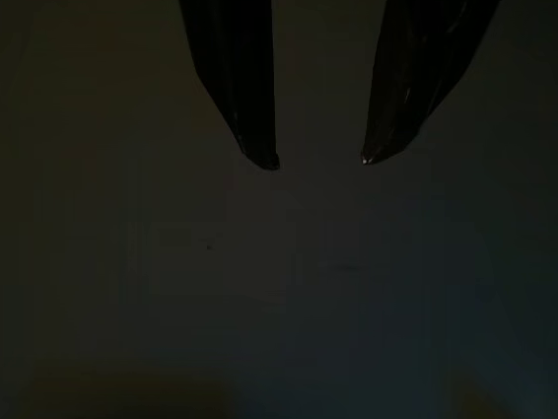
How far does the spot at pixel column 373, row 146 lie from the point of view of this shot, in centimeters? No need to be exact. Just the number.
10
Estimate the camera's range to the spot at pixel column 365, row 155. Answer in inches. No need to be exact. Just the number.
4
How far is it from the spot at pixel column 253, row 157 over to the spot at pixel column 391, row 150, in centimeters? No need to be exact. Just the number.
3
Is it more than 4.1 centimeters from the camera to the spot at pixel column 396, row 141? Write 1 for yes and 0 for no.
1
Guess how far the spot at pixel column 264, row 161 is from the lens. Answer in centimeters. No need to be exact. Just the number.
10
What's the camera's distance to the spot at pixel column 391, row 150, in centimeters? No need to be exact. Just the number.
10
